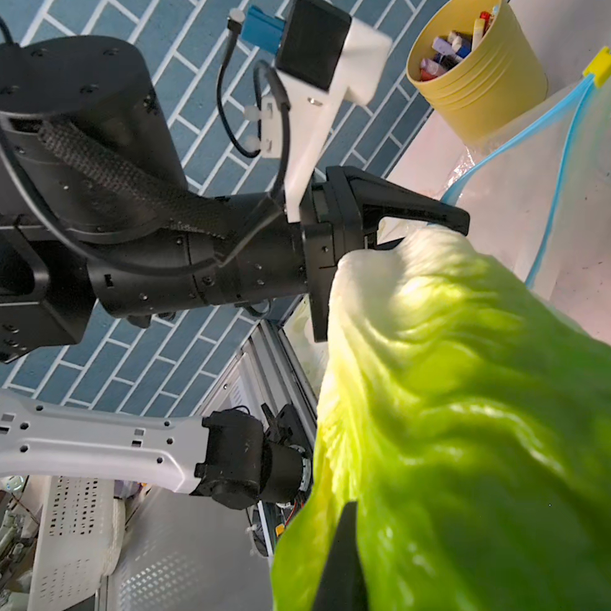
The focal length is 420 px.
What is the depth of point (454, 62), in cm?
47.7
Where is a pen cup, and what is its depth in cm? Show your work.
Pixel: (495, 84)
Endpoints: (436, 13), (523, 112)
Size in the image = sqrt((523 - 436)**2 + (112 - 13)**2) = 132 px
Actual size ~ 14.4 cm
Distance from the camera = focal length * actual size / size in the image = 420 * 14.4 / 132 = 45.8 cm
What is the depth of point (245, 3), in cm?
56.1
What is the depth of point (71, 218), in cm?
17.3
